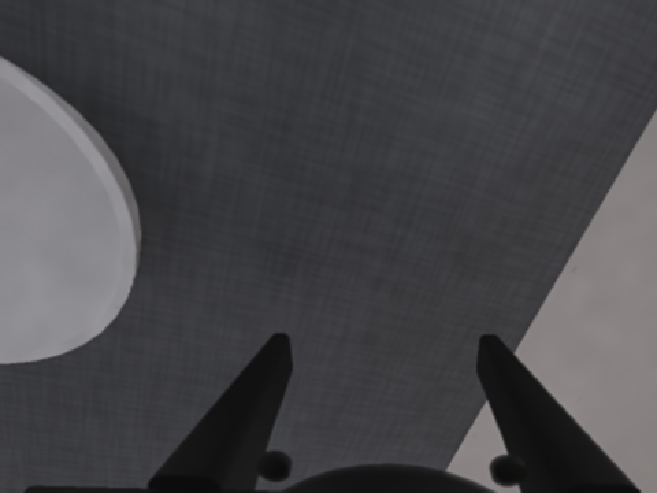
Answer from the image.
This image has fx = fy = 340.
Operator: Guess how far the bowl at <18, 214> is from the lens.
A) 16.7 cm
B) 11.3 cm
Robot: B) 11.3 cm
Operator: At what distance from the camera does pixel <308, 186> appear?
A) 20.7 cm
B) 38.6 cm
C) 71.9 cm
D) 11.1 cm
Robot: D) 11.1 cm
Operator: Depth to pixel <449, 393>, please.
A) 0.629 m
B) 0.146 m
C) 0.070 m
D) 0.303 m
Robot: B) 0.146 m
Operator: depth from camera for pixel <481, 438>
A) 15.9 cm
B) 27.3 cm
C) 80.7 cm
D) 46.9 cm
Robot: A) 15.9 cm
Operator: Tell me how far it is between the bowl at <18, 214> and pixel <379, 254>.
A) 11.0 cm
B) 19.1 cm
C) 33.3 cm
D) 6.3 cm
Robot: A) 11.0 cm
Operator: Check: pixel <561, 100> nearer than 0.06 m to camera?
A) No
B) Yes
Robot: A) No
